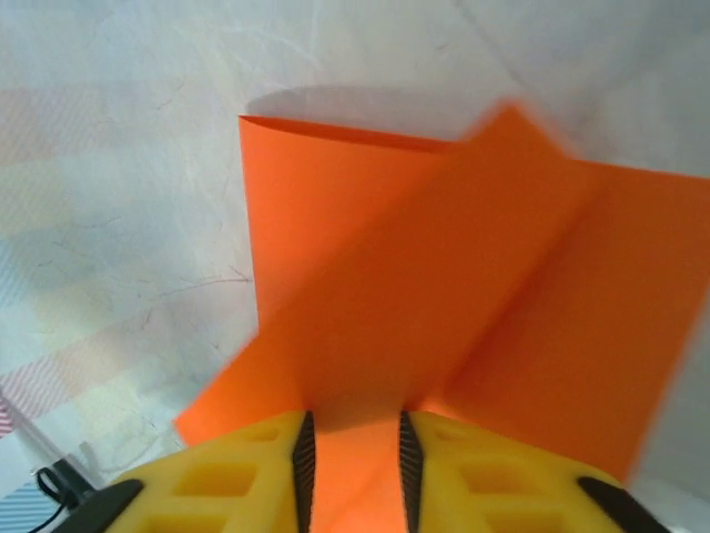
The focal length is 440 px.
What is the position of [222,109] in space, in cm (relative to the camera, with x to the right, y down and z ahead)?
(-3.2, -3.9, 10.8)

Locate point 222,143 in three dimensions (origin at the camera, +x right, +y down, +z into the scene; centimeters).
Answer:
(-3.3, -3.2, 11.3)

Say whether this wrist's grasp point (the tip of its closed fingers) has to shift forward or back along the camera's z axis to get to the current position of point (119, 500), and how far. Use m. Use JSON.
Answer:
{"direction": "back", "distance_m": 0.034}

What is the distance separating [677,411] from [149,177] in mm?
147

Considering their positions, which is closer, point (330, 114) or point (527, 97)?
point (527, 97)

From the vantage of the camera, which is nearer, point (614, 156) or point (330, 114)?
point (614, 156)

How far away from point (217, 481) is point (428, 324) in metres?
0.046

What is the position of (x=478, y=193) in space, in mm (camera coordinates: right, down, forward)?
(22, -13, 73)

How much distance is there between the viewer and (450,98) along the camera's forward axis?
7.3cm

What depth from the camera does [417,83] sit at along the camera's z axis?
7.6 centimetres

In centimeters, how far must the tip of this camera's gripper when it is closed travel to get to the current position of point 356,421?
0.7

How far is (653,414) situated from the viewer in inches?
2.78

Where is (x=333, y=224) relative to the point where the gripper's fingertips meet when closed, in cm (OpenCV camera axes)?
(-0.5, -4.4, 0.2)

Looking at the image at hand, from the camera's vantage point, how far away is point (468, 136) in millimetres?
74

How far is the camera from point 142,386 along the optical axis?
0.715 ft

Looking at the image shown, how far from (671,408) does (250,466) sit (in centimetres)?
6.8

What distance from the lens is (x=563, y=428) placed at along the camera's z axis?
8.0 centimetres

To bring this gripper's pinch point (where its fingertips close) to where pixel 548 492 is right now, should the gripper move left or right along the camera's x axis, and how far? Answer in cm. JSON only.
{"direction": "right", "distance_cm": 2.6}

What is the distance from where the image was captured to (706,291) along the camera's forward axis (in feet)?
0.200

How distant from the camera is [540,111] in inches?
2.58

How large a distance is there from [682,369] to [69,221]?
225 mm

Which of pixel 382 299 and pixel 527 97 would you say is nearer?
pixel 527 97

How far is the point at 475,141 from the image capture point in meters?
0.071

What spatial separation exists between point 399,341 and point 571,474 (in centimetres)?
3.7

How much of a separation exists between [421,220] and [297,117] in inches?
1.46
